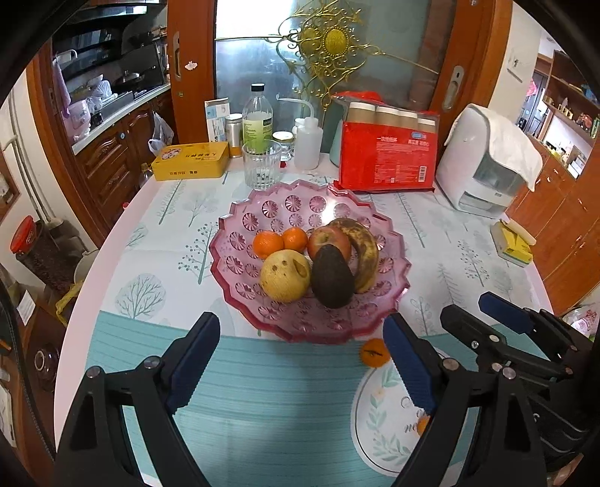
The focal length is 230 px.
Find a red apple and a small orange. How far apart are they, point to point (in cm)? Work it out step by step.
Red apple: pixel (326, 235), depth ≈ 33.2 cm
Small orange: pixel (267, 242), depth ≈ 32.0 cm
Gap across the image ≈ 8.4 cm
Depth gap = 33.2 - 32.0 = 1.2 cm
Distance = √(gap across the image² + depth gap²) = √(8.4² + 1.2²) = 8.5 cm
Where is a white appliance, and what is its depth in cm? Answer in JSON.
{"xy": [478, 186], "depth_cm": 43.2}
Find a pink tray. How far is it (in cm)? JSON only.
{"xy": [305, 205], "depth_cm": 39.7}
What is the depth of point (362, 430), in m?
0.220
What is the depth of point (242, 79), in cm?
46.6
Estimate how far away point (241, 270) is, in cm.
30.7
